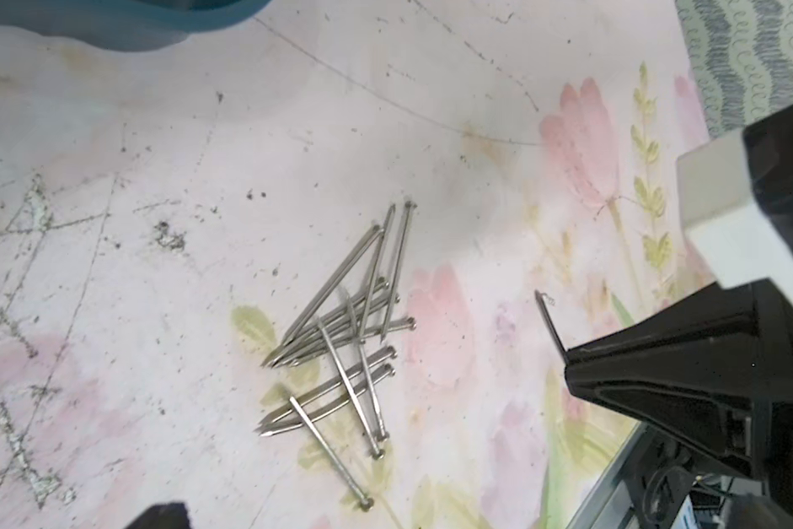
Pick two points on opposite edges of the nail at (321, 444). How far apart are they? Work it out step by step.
Real size ≈ 6.7 cm
Opposite edges: (288, 400), (369, 508)
Size in pixels = √((369 - 288)² + (508 - 400)²) = 135 px
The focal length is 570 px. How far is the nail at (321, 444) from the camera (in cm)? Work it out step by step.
Depth = focal length · real size / size in pixels = 570 · 6.7 / 135 = 28.3 cm
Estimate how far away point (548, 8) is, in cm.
44.4
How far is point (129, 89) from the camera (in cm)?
22.8
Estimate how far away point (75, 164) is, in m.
0.21
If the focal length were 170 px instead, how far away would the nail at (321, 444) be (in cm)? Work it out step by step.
Depth = focal length · real size / size in pixels = 170 · 6.7 / 135 = 8.4 cm
